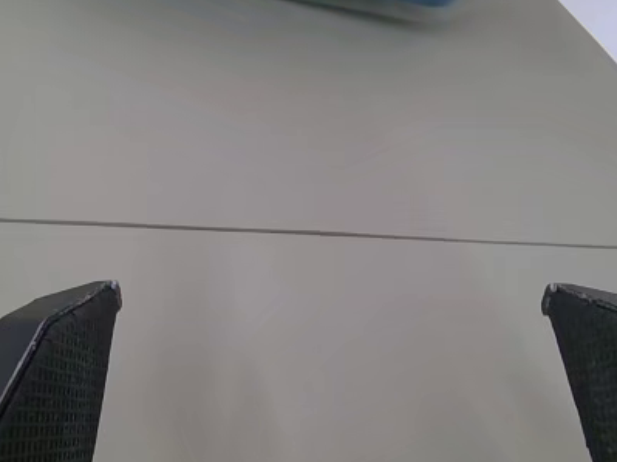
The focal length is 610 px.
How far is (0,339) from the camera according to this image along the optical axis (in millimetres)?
67

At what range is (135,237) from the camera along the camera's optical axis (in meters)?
0.208

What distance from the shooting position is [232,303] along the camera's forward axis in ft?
0.634

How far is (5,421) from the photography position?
0.187 feet

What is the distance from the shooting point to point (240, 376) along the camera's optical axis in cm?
17.0

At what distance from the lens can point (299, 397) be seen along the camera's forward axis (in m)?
0.169

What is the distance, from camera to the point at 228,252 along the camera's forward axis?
21.3 cm

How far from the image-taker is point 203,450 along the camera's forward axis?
0.148 meters

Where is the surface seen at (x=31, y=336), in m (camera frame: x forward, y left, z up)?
(0.067, 0.032, -0.012)

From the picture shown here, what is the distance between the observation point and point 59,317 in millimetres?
74
